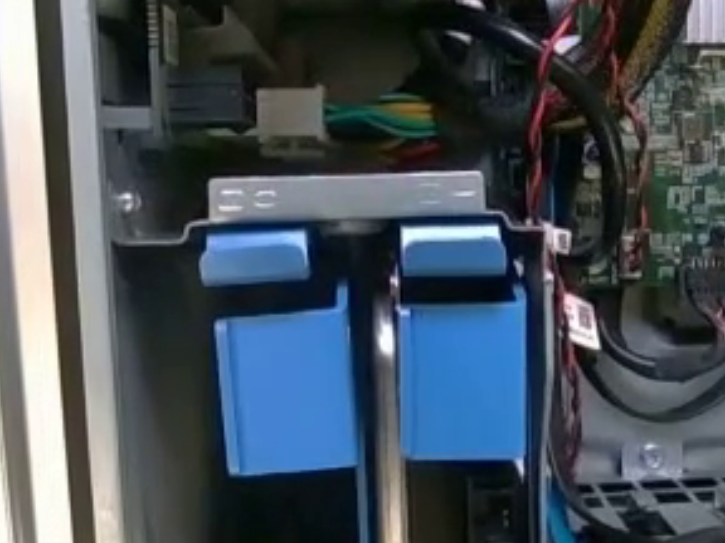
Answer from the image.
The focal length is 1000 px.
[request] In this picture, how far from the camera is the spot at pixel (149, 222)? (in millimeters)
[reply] approximately 166 millimeters
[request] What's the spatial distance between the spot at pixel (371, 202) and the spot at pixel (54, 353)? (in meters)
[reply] approximately 0.190 meters
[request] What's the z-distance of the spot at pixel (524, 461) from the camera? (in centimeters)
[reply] approximately 16.6 centimeters
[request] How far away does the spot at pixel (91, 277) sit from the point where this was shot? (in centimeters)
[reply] approximately 15.1 centimeters
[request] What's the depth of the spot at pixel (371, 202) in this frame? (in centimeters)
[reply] approximately 16.1 centimeters
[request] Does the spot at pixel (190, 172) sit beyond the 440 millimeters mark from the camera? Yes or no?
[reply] no
